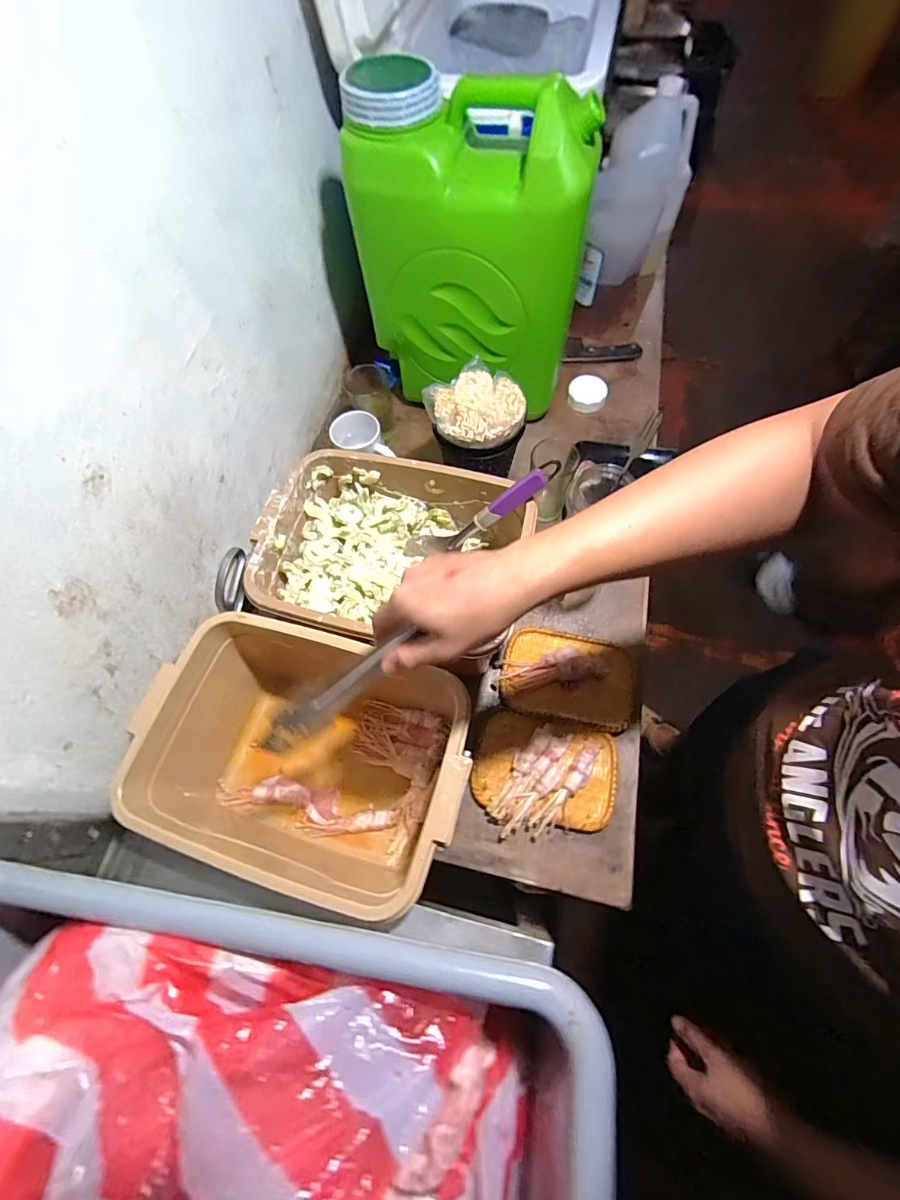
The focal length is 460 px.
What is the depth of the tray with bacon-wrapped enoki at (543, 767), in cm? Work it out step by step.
Edges: (469, 777), (617, 776)
Actual size ≈ 19.6 cm
Size in the image = √((617 − 469)² + (777 − 776)²) = 148 px
Depth = focal length × actual size ÷ size in the image = 460 × 19.6 ÷ 148 = 60.9 cm
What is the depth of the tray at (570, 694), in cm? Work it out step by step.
Edges: (502, 660), (637, 691)
Actual size ≈ 19.9 cm
Size in the image = √((637 − 502)² + (691 − 660)²) = 139 px
Depth = focal length × actual size ÷ size in the image = 460 × 19.9 ÷ 139 = 65.9 cm
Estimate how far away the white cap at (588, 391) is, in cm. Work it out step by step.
Edges: (567, 393), (608, 393)
Actual size ≈ 7.7 cm
Size in the image = 608 − 567 = 41 px
Depth = focal length × actual size ÷ size in the image = 460 × 7.7 ÷ 41 = 86.4 cm
